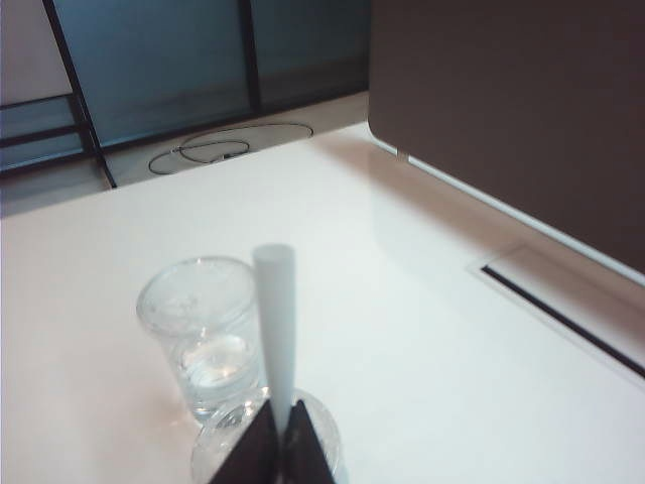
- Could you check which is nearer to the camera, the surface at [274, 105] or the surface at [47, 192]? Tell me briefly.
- The surface at [47, 192] is closer to the camera.
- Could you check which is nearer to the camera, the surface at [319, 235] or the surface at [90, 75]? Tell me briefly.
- The surface at [319, 235] is closer to the camera.
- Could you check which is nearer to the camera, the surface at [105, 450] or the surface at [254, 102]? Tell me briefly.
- The surface at [105, 450] is closer to the camera.
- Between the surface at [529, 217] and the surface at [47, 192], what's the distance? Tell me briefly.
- About 8.3ft.
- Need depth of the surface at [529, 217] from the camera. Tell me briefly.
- 2.3ft from the camera.
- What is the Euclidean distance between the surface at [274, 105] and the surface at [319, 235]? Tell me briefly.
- That's roughly 9.0ft.
